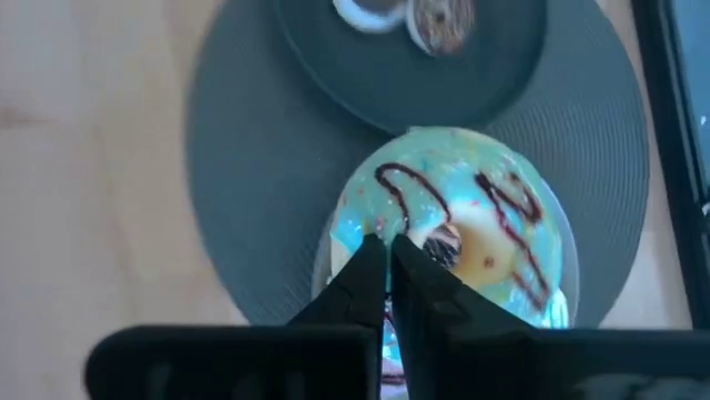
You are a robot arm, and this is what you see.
(1) I want to know how far the round grey mat at (240, 167) is from the camera. I need it in millimeters. A rough figure will do.
Solution: 224 millimetres
(2) I want to know how far the spot at (60, 310) is from the camera. I need it in millimeters. A rough figure will do.
Solution: 196 millimetres
(3) I want to know how far the spot at (32, 351) is from the camera. I need it in millimeters. A rough figure will do.
Solution: 192 millimetres
(4) I want to know how far the spot at (386, 77) is from the camera. I need it in millimeters. A rough figure will do.
Solution: 243 millimetres
(5) I want to know how far the spot at (338, 36) is from the camera. I need it in millimeters. A rough figure will do.
Solution: 235 millimetres
